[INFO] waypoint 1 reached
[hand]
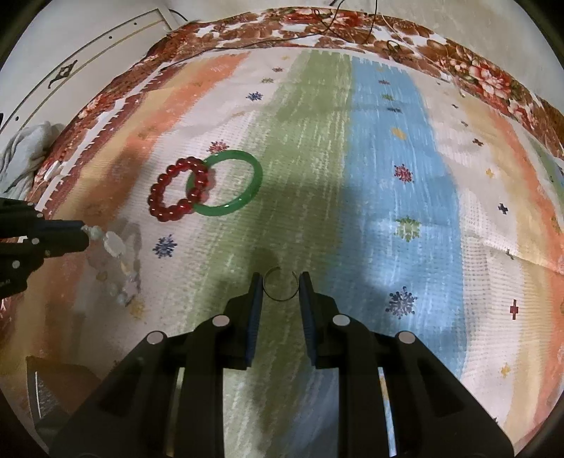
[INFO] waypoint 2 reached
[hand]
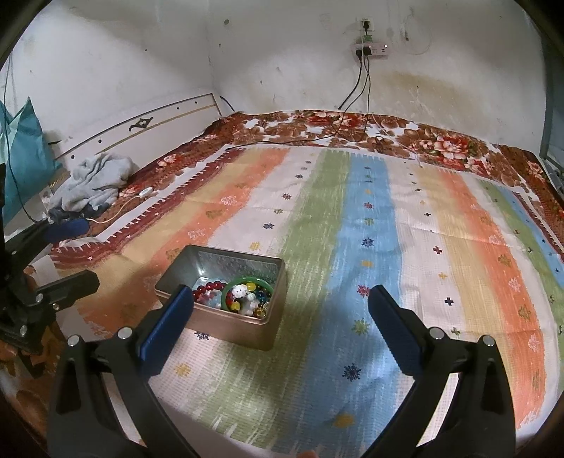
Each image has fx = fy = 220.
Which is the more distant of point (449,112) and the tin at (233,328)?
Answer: point (449,112)
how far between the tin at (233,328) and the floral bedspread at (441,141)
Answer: 105.4 centimeters
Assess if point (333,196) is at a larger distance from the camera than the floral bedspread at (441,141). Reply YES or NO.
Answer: NO
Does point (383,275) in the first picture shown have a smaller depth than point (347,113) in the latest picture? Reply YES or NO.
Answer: YES
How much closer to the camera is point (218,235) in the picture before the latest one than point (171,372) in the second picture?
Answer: 3.1 centimeters
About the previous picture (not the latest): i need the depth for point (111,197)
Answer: 19.5 centimeters
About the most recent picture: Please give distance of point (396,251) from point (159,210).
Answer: 55.3 centimeters
